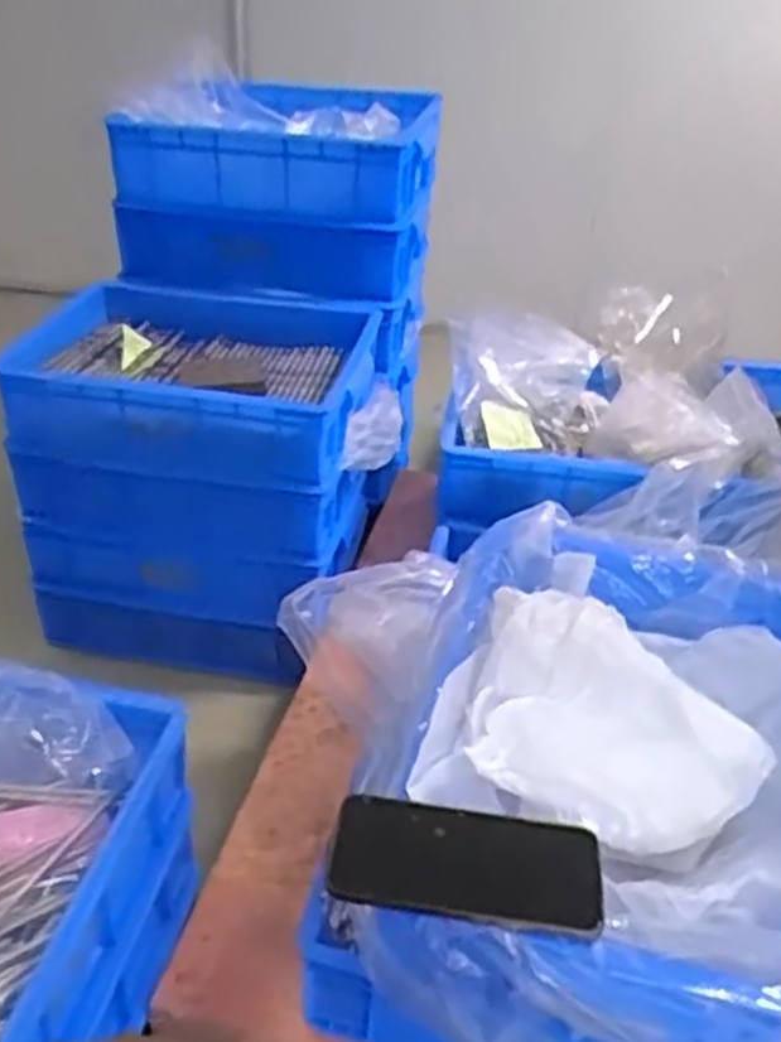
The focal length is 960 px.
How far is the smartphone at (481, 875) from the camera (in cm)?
58.5
